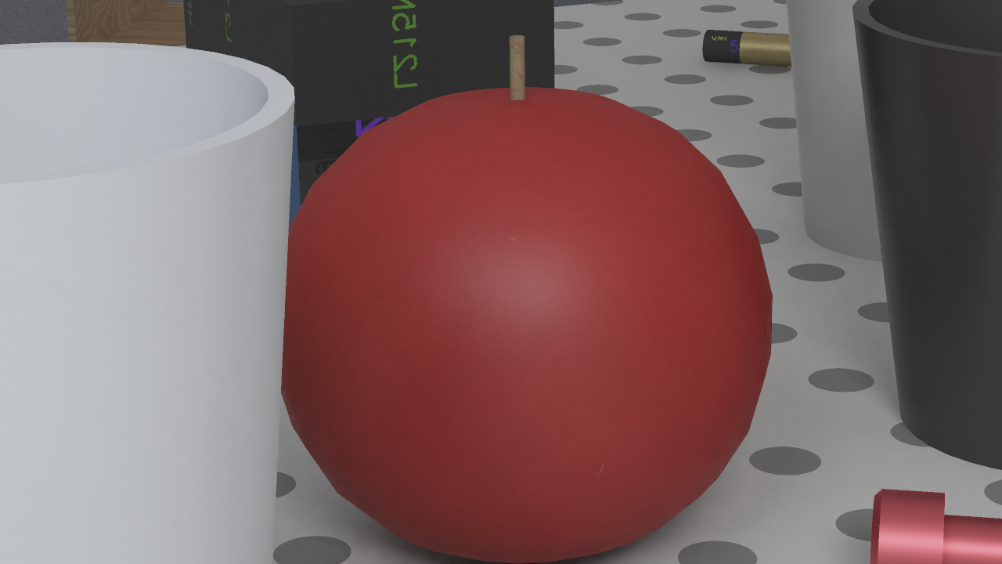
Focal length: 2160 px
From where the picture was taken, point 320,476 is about 15.8 inches away.
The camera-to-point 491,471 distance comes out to 13.0 inches.
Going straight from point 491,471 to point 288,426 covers 4.0 inches.
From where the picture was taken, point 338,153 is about 19.7 inches away.
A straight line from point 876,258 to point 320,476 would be 6.8 inches long.
